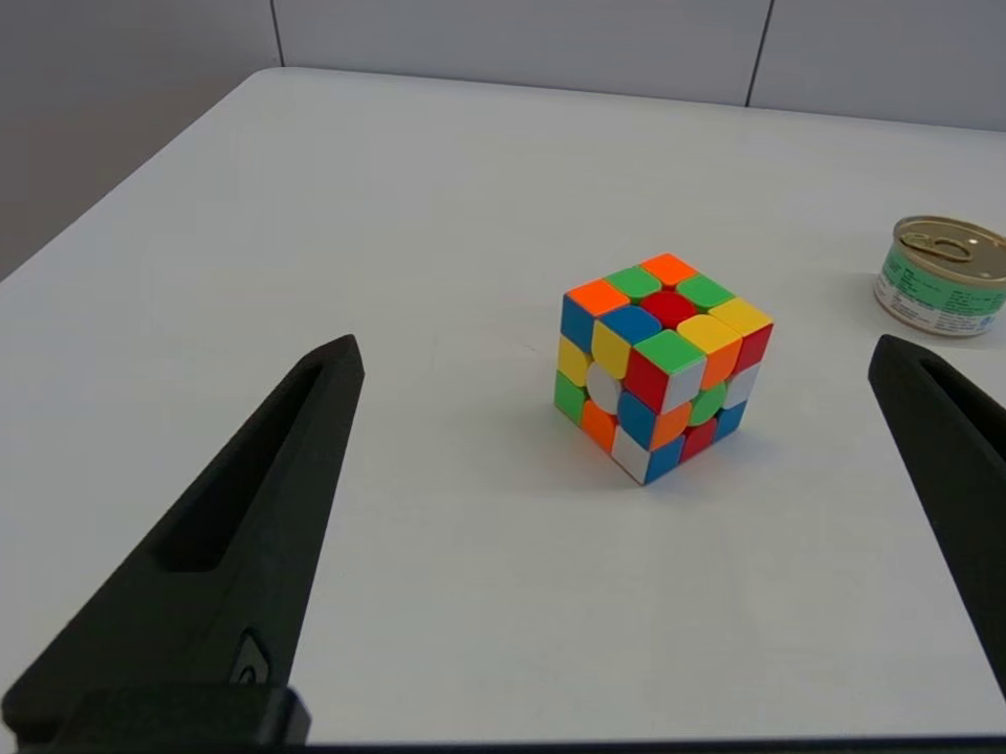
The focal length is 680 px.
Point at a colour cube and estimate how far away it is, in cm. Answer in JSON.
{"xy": [664, 338], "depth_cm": 23.7}
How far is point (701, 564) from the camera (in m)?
0.233
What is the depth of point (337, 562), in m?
0.222
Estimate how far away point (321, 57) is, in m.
0.596
